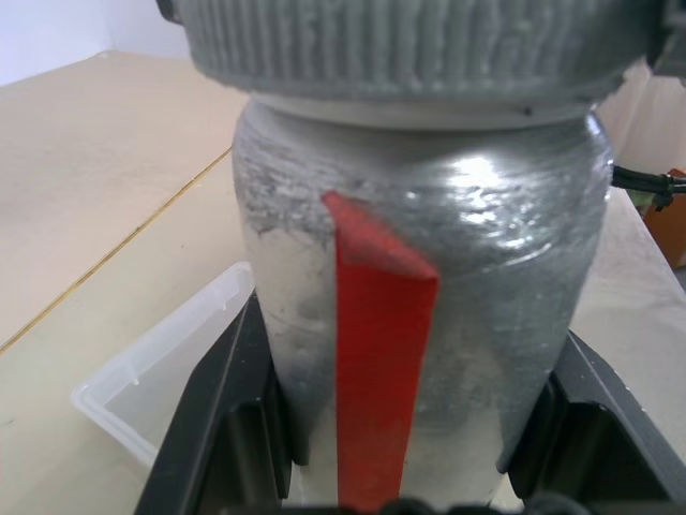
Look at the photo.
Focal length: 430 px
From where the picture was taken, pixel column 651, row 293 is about 23.8 centimetres away.
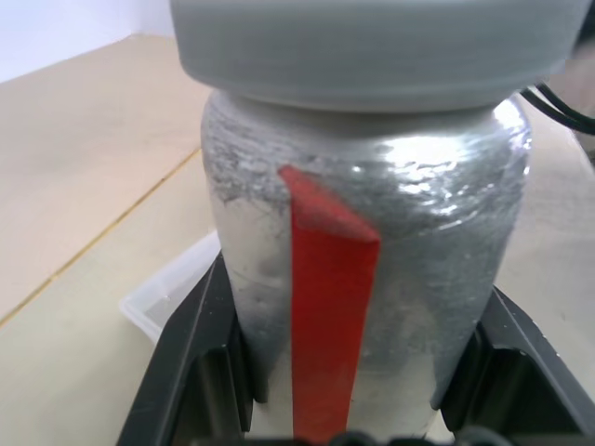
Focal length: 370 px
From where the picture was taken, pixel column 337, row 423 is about 6.6 centimetres away.
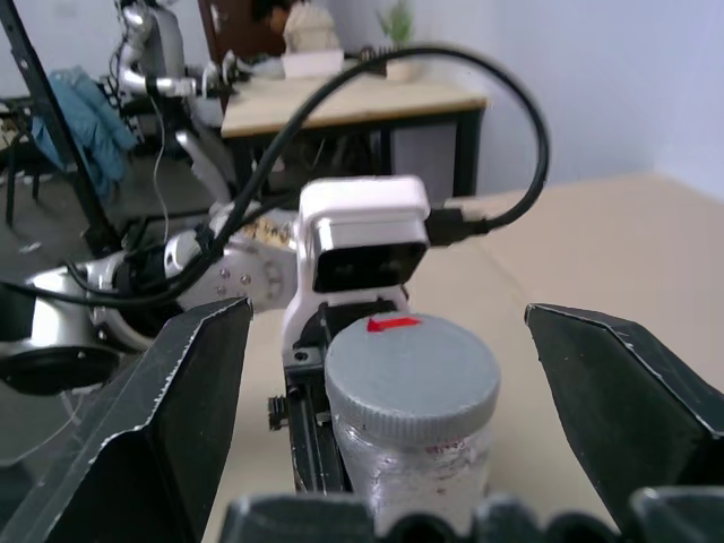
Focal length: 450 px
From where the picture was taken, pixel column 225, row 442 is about 8.2 centimetres away.
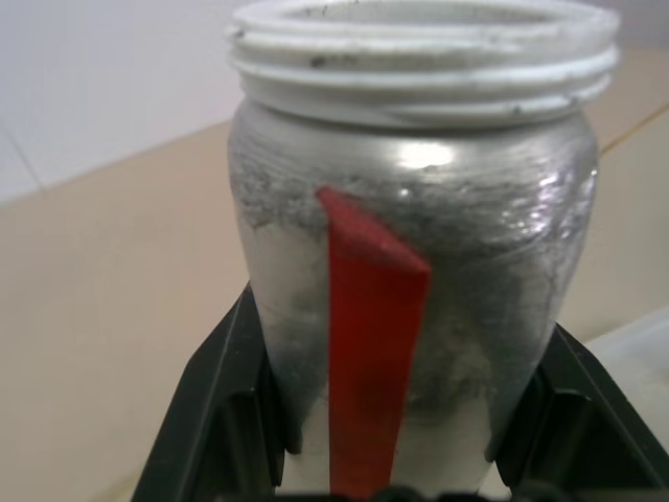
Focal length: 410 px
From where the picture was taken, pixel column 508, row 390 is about 6.0 centimetres away.
